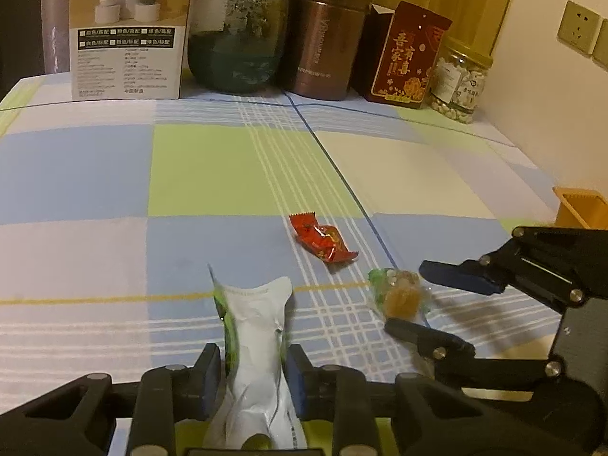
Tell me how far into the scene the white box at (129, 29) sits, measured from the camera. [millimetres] 311 millimetres
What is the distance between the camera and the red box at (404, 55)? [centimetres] 42.9 centimetres
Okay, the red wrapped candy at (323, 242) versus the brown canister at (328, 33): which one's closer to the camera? the red wrapped candy
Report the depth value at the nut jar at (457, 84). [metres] 0.478 metres
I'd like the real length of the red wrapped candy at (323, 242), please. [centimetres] 5.4 centimetres
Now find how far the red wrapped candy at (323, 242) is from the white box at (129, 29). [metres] 0.309 metres
